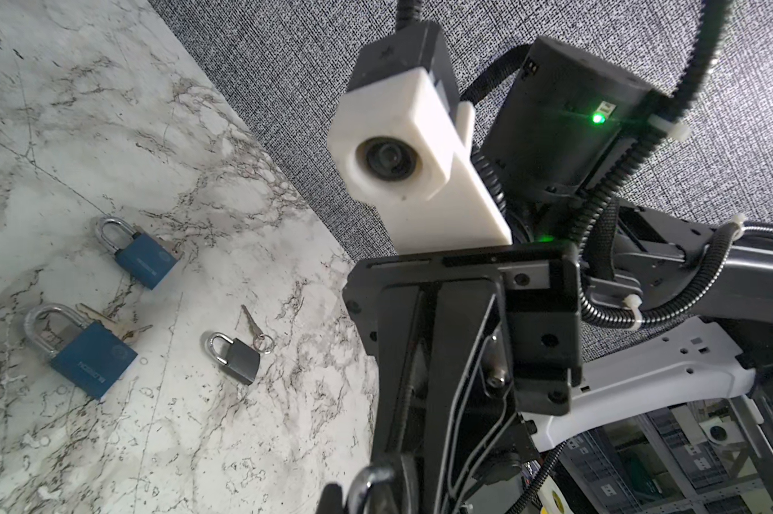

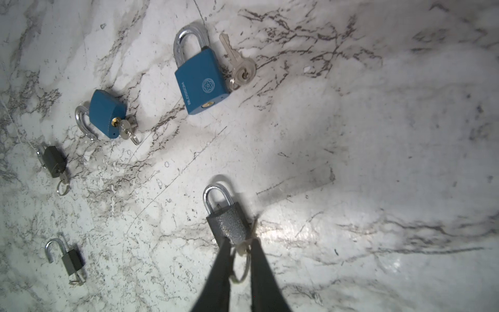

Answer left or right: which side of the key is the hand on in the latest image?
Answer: Right
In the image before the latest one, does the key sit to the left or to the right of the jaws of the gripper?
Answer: Left
